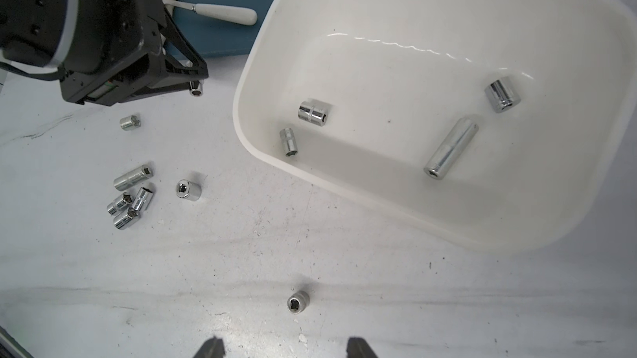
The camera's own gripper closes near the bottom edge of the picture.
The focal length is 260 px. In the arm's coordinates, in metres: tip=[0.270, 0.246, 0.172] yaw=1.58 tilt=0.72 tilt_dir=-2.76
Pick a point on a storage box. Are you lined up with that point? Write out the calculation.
Storage box: at (400, 100)
Going straight down, the gripper lands at: (340, 296)
Error right in the picture ~ 0.063 m
Error up in the picture ~ 0.166 m
Picture right, in the arm's axes = (cos(yaw), sin(yaw)) = (cos(1.58), sin(1.58)) = (-0.009, 1.000)
Picture up, in the arm's axes = (-sin(yaw), cos(yaw)) = (-1.000, -0.009)
Move = error right * picture right + error up * picture up = 0.063 * (-0.009, 1.000) + 0.166 * (-1.000, -0.009) = (-0.167, 0.062) m
Target = tip + move = (0.270, 0.246) + (-0.167, 0.062) = (0.103, 0.308) m
Length of the move = sqrt((-0.167)**2 + 0.062**2) = 0.178 m
Lined up (within 0.02 m)? 0.178 >= 0.02, so no
